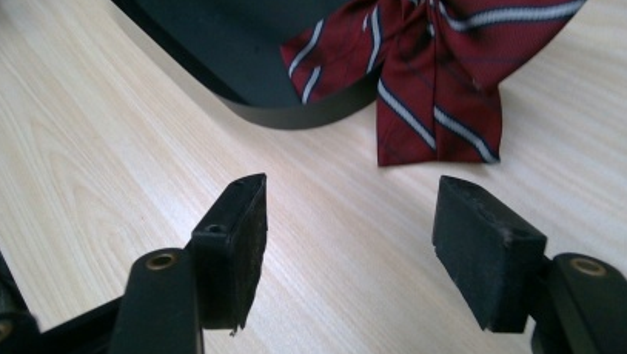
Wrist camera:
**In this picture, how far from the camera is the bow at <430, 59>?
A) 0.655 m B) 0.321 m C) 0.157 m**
C) 0.157 m

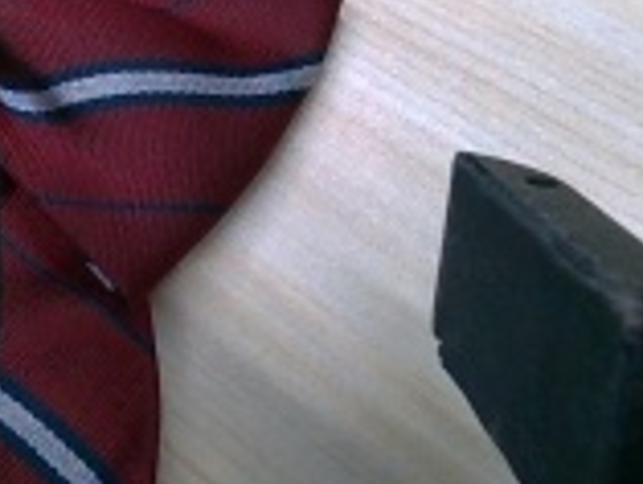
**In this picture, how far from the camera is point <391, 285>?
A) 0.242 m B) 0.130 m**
B) 0.130 m

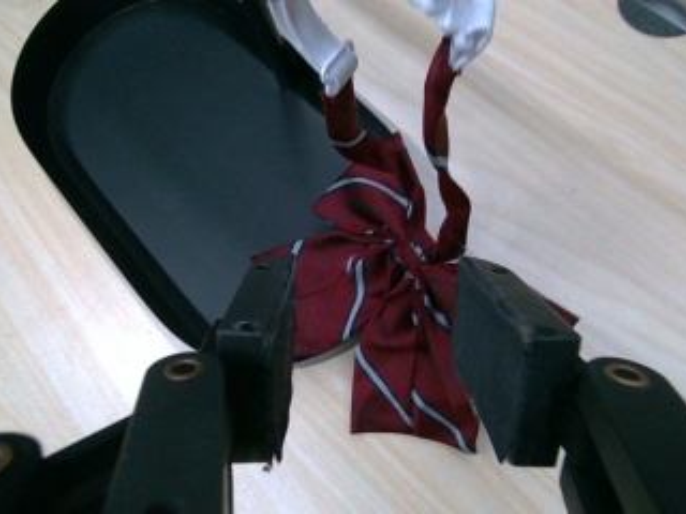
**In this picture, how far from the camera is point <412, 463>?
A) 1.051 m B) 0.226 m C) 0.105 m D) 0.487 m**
B) 0.226 m

